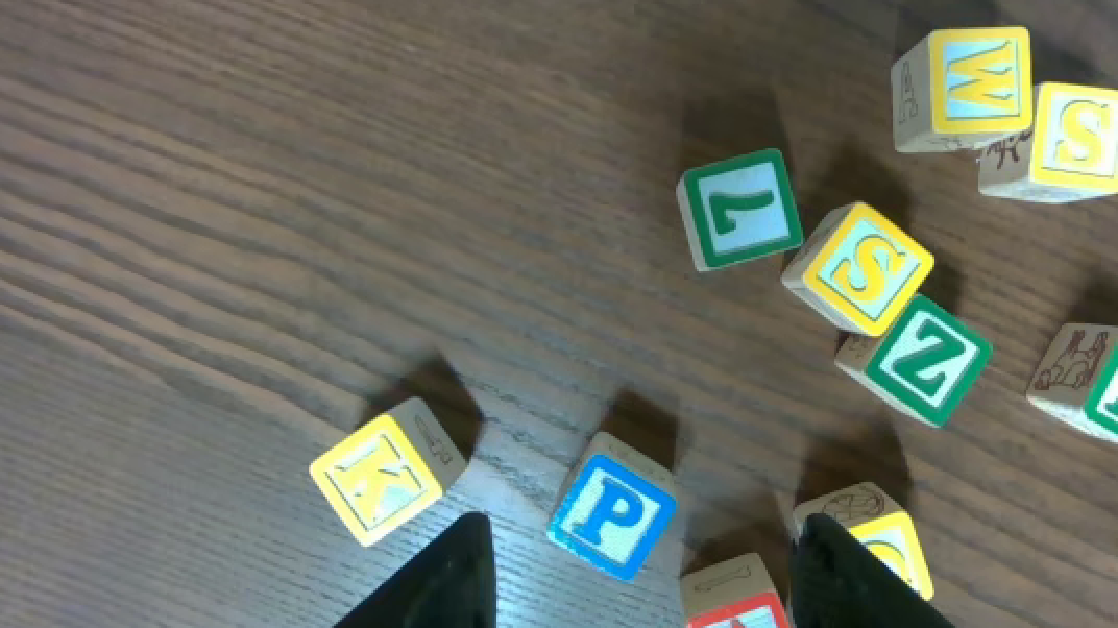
[request] After spinning the image a full circle, would the yellow block at 372,476 lie left or right of centre?
[reply] left
[request] Of the yellow block at 372,476 or the blue-lettered cube at 618,493, which would a left-moving sweep hit last?
[reply] the yellow block
